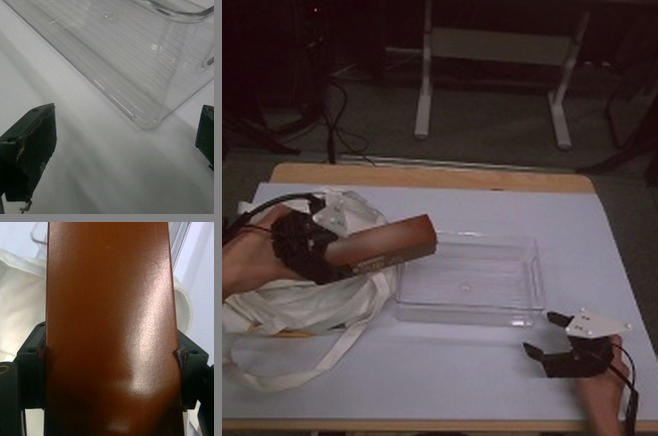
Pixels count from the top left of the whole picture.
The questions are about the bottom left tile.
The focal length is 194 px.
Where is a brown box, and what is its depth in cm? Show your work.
Location: (110, 319)
Edges: (47, 329), (176, 329)
Size in pixels = 176 − 47 = 129 px
Physical size ≈ 5.5 cm
Distance = focal length × physical size ÷ size in pixels = 194 × 5.5 ÷ 129 = 8.3 cm
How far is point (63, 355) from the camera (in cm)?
8.2
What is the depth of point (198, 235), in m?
0.260
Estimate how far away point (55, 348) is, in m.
0.082
